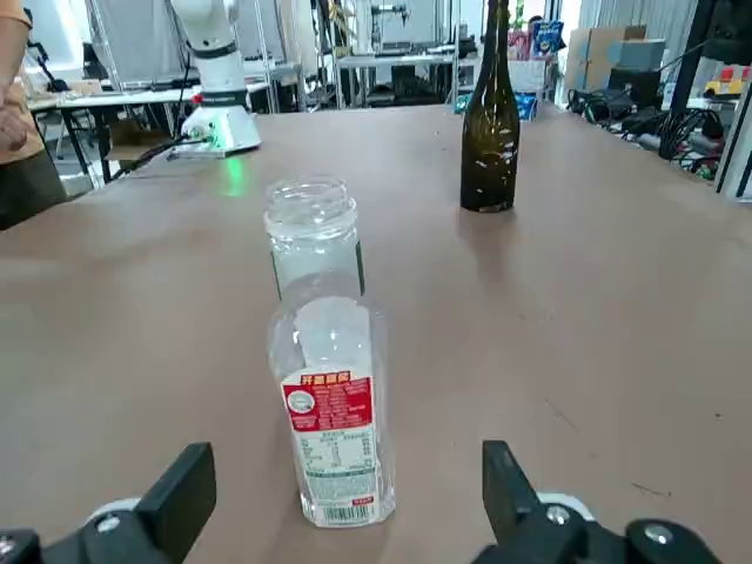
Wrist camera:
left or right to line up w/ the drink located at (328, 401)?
left
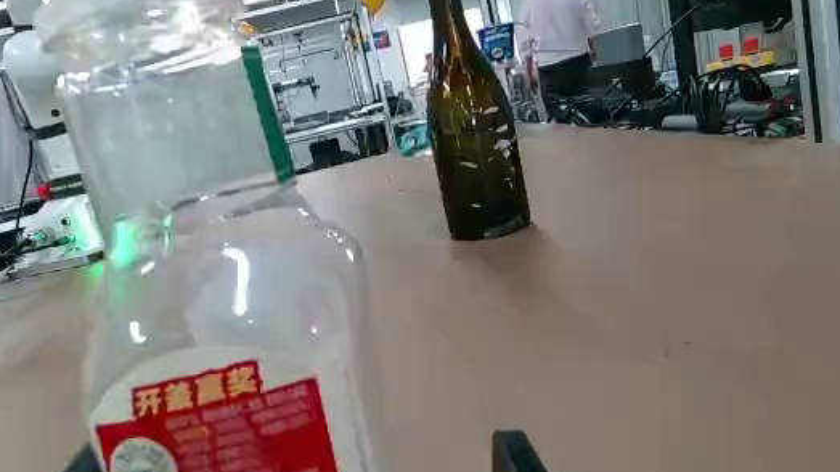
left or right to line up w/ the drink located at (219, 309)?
left
